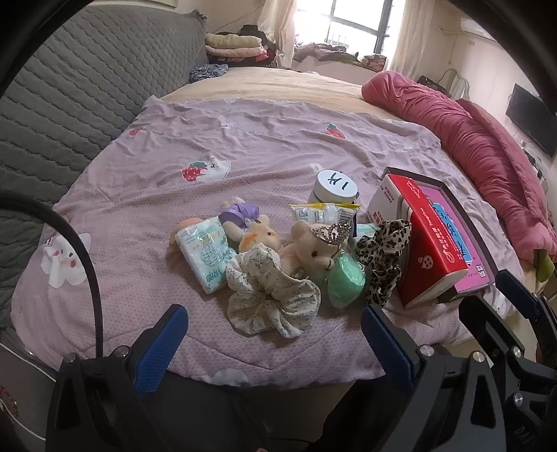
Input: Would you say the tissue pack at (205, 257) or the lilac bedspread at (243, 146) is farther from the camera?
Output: The lilac bedspread lies farther out.
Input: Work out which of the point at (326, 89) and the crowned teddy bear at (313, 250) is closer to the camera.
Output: The crowned teddy bear at (313, 250) is closest.
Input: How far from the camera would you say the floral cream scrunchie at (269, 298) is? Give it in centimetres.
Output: Its depth is about 20.9 centimetres.
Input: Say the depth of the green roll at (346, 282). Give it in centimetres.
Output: About 20.9 centimetres from the camera.
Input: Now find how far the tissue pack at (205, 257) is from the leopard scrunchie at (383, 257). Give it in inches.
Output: My estimate is 7.6 inches.
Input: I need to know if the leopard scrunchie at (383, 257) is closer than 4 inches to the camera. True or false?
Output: False.
